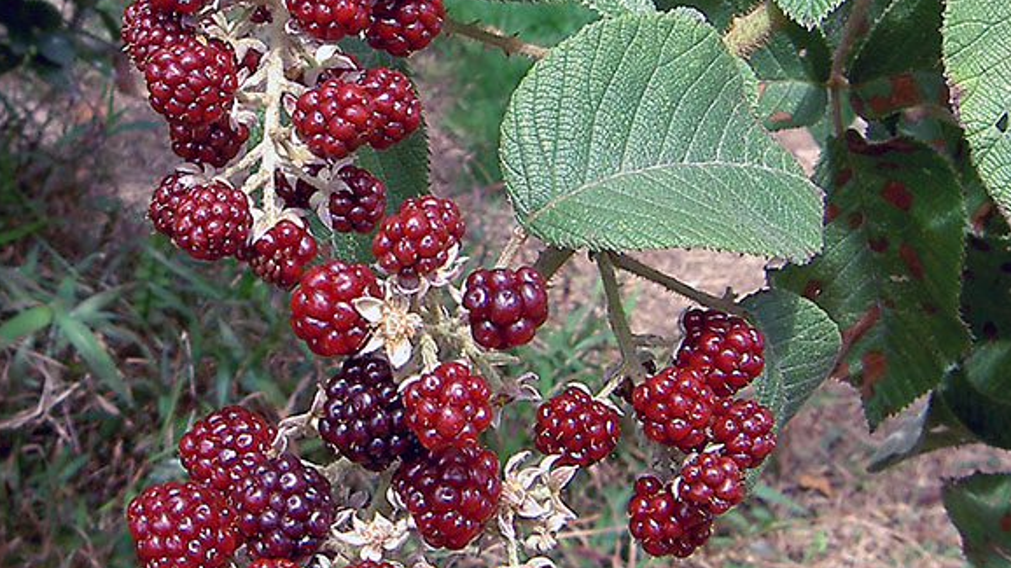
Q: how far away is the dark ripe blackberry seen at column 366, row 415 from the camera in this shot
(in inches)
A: 12.2 inches
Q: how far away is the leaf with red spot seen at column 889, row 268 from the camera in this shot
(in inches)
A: 16.4 inches
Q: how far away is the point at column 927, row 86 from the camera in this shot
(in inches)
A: 16.6 inches
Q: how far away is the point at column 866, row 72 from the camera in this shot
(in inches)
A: 16.5 inches
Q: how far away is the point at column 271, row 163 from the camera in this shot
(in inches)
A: 12.6 inches
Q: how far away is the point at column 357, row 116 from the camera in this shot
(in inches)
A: 12.3 inches
